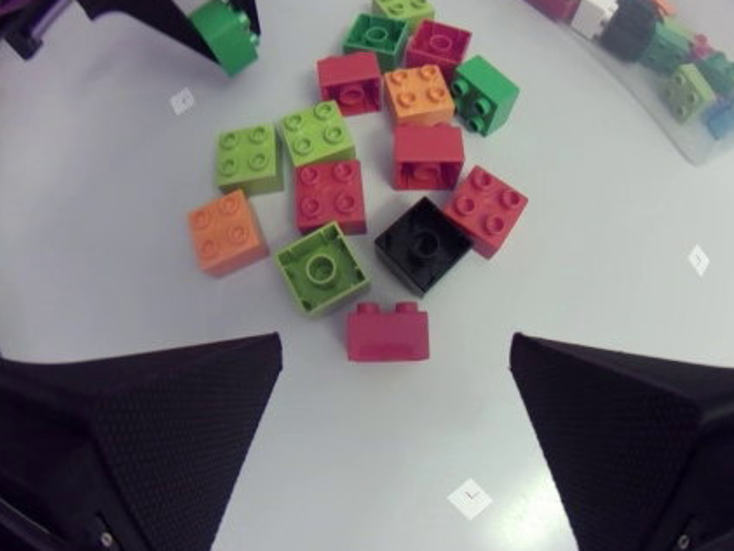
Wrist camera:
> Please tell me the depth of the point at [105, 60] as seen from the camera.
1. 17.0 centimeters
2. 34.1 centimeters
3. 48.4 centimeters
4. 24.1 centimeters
4
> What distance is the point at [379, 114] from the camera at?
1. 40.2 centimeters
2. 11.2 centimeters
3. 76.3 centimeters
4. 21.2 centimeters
4
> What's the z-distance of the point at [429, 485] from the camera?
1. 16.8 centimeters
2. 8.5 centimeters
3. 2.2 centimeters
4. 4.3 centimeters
1
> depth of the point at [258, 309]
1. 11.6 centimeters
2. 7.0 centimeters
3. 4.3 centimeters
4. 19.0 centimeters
4
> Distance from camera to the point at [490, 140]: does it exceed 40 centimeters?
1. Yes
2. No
2
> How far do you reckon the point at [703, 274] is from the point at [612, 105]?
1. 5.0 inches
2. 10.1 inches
1
